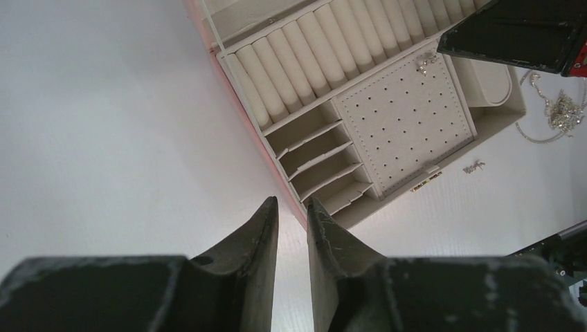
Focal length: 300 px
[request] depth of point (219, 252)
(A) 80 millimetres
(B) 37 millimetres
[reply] A
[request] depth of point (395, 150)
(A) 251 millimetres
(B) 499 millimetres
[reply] A
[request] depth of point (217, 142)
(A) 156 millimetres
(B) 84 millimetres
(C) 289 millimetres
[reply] C
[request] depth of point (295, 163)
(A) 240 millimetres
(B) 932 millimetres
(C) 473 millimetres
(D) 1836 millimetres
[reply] A
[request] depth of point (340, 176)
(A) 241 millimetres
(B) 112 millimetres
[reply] A
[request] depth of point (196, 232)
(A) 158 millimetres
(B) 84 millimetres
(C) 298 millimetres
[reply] C
